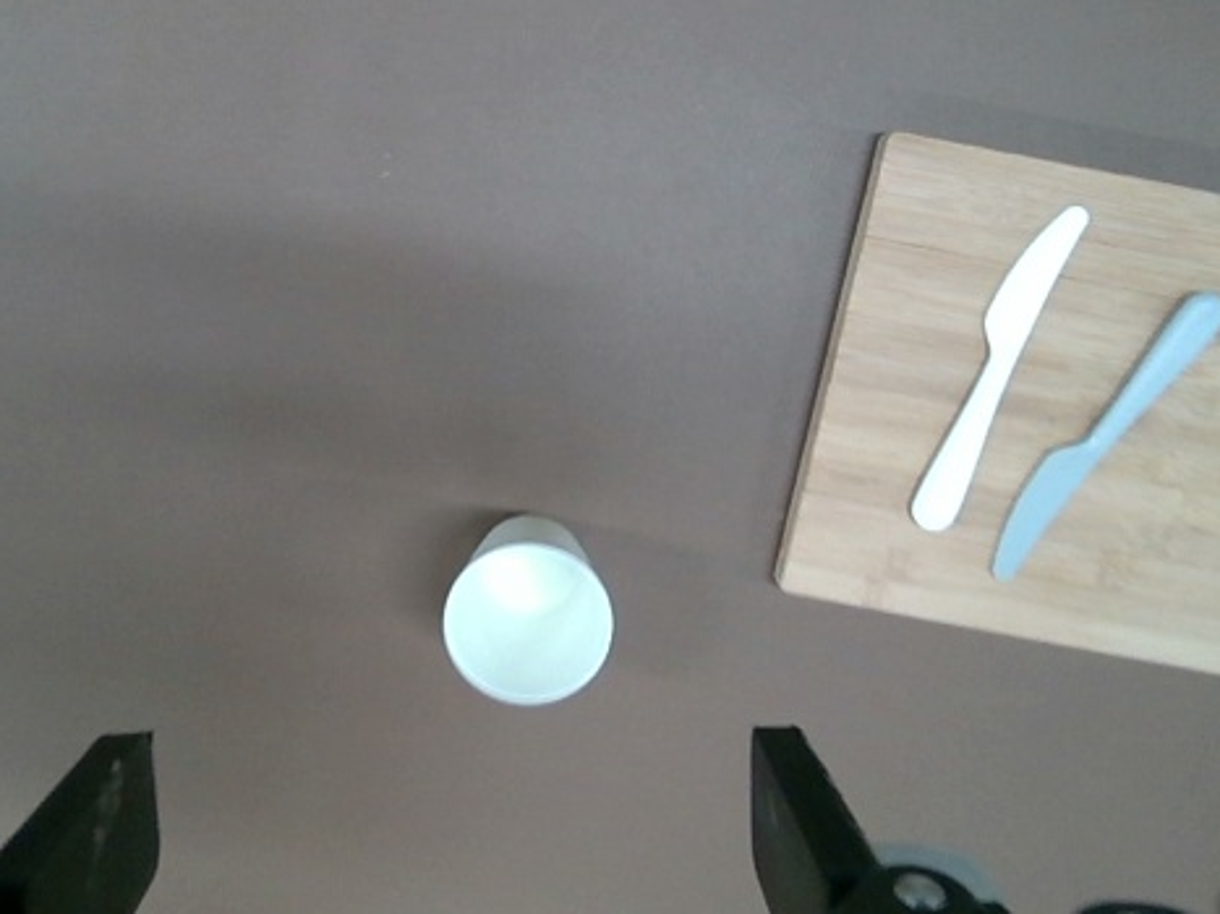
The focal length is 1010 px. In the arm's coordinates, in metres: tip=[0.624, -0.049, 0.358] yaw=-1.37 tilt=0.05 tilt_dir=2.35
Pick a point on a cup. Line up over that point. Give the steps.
Cup: pixel (529, 614)
Spot straight below the gripper: (524, 390)
Offset right in the picture ≈ 0.001 m
Offset up in the picture ≈ -0.108 m
Picture right, in the arm's axes = (cos(yaw), sin(yaw)) = (cos(-1.37), sin(-1.37)) = (0.199, -0.980)
Picture up, in the arm's axes = (-sin(yaw), cos(yaw)) = (0.980, 0.199)
Move = offset right × picture right + offset up × picture up = 0.001 × (0.199, -0.980) + (-0.108) × (0.980, 0.199) = (-0.106, -0.022) m
Target = tip + move = (0.624, -0.049) + (-0.106, -0.022) = (0.518, -0.071) m
Distance to move = √((-0.106)² + (-0.022)²) = 0.108 m
Lined up before moving (within 0.02 m)? 0.108 ≥ 0.02, so no
